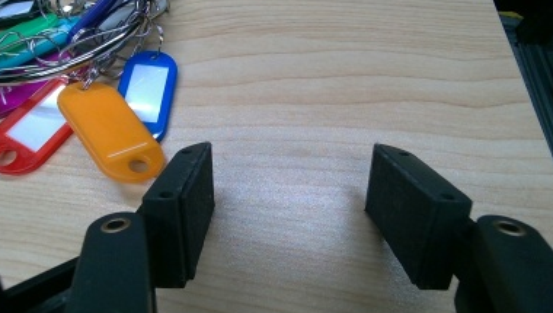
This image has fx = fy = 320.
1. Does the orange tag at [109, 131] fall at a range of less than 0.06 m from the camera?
no
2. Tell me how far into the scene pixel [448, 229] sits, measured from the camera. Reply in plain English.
It's 0.069 m away.
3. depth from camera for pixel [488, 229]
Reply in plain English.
It's 0.063 m away.
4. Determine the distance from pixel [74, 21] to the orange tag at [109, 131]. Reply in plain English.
About 0.074 m apart.
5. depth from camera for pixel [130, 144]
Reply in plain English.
The camera is 0.107 m from pixel [130, 144].
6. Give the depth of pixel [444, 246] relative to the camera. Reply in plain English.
It's about 0.070 m away.
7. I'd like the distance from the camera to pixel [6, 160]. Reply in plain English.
The depth is 0.112 m.
